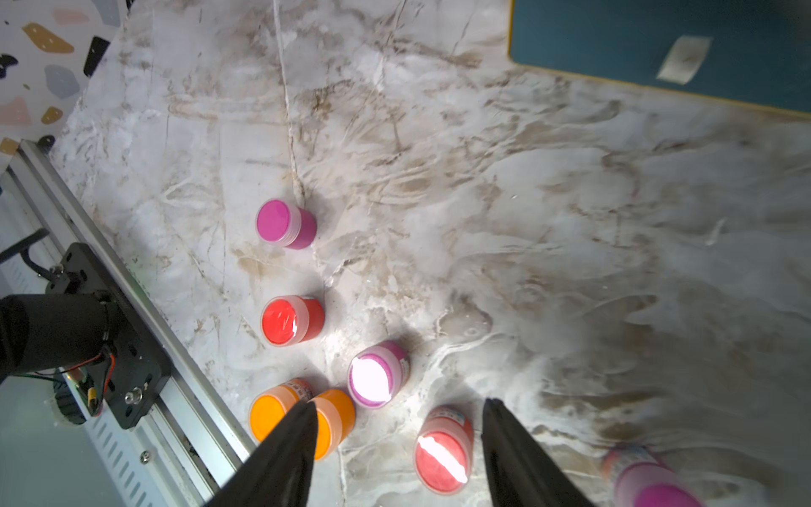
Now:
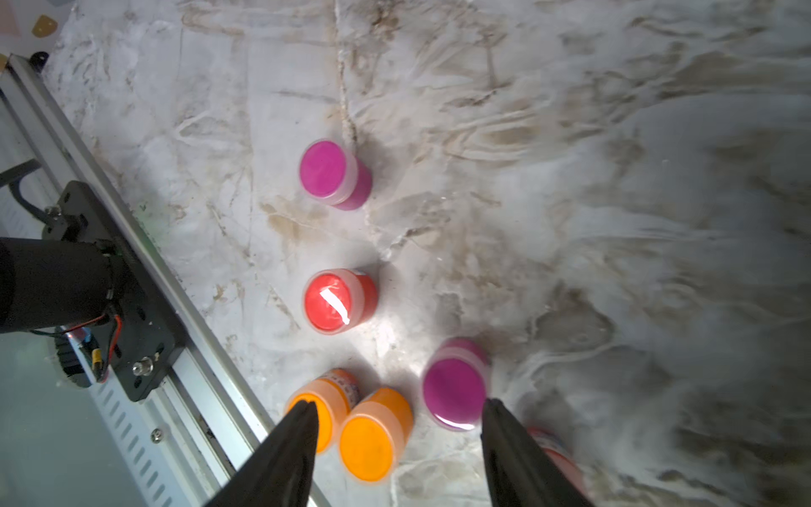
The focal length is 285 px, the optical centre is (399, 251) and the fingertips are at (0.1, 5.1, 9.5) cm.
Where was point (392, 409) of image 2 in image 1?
[335, 404]
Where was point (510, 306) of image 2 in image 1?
[421, 312]
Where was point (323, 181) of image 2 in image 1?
[273, 229]
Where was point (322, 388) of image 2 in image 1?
[280, 392]
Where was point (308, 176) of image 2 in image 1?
[262, 226]
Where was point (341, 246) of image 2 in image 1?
[295, 278]
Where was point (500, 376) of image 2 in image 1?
[417, 368]
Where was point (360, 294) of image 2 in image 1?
[305, 313]
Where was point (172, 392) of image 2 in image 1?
[159, 418]
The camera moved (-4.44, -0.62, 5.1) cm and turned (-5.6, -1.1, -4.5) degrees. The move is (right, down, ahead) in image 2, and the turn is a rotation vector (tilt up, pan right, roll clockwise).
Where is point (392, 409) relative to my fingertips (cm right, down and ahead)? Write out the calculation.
In image 1: (335, 404)
Lens distortion: small
Without the rotation = (335, 404) rotated by (5.6, 1.1, 4.5) degrees = (333, 364)
Disparity in x = 333 − 392 = -59 px
Pixels from centre = 333 − 399 = -66 px
Depth = (focal length × move right − pixels from centre × move ahead) / disparity = (285 × (-4.44) − (-66) × 5.1) / (-59) = (-1265.4 − (-336.6)) / (-59) = -928.8 / (-59) = 15.7 cm
Right of the camera ≈ -0.4 cm
Down from the camera ≈ 8.1 cm
From the fingertips = (right, down, depth) − fingertips = (-0.4, 8.1, 15.7) − (0.1, 5.1, 9.5) = (-0.5, 3.0, 6.2) cm
If I closed now, would that point be between the fingertips? no
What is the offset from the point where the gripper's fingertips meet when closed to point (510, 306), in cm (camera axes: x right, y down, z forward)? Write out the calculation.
In image 1: (421, 312)
Lens distortion: small
Without the rotation = (421, 312) rotated by (5.6, 1.1, 4.5) degrees = (422, 285)
Disparity in x = 422 − 510 = -88 px
Pixels from centre = 422 − 399 = 23 px
Depth = (focal length × move right − pixels from centre × move ahead) / disparity = (285 × (-4.44) − 23 × 5.1) / (-88) = (-1265.4 − 117.3) / (-88) = -1382.7 / (-88) = 15.7 cm
Right of the camera ≈ 6.2 cm
Down from the camera ≈ 2.8 cm
From the fingertips = (right, down, depth) − fingertips = (6.2, 2.8, 15.7) − (0.1, 5.1, 9.5) = (6.1, -2.3, 6.2) cm
If I closed now, would that point be between the fingertips? no
